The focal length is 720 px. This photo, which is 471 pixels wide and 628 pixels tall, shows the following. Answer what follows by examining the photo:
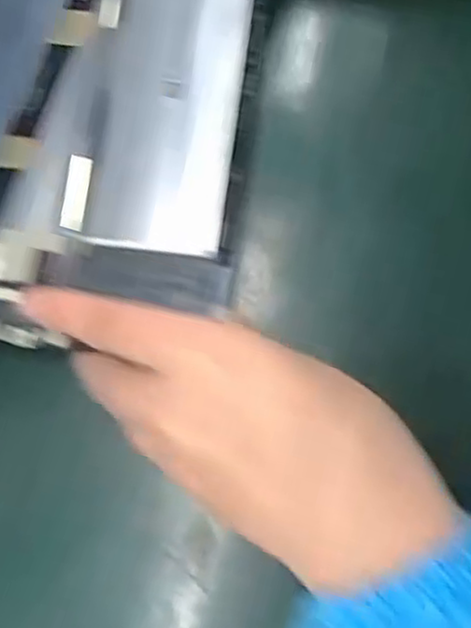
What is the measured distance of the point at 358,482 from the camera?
213 mm

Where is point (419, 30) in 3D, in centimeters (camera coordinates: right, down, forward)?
(9.2, -14.1, 35.6)

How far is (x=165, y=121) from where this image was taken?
1.027ft

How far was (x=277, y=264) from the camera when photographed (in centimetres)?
32.6

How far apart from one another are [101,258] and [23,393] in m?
0.096

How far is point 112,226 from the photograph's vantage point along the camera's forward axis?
30.1cm

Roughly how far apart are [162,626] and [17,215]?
179 mm

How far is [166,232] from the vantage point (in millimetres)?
301

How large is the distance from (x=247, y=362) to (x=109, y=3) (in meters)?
0.190

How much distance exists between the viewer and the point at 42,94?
31.9 cm

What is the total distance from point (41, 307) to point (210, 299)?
0.069 meters

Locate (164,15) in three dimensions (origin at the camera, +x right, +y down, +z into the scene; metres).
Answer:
(-0.031, -0.133, 0.322)

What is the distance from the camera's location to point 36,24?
1.061 ft

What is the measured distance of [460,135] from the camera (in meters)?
0.339

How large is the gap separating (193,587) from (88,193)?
167 mm

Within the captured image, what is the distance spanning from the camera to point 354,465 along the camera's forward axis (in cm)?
21.5

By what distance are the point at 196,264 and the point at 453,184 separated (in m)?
0.133

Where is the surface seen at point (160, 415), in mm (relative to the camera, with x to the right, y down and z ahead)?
(-24, 32, 234)
